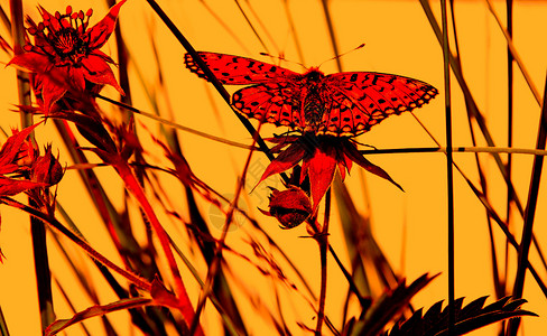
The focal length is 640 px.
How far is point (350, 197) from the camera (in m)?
0.13
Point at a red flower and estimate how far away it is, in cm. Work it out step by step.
Location: (318, 160)
Edges: (271, 150), (401, 188)
Span in the image = √((401 − 271)² + (188 − 150)²) = 135 px
True span ≈ 2.3 cm
Distance from the camera = focal length × true span ÷ span in the image = 640 × 2.3 ÷ 135 = 10.9 cm
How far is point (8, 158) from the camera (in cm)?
10.2
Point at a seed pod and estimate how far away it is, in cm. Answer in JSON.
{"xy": [290, 206], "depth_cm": 10.1}
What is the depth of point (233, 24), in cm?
13.3
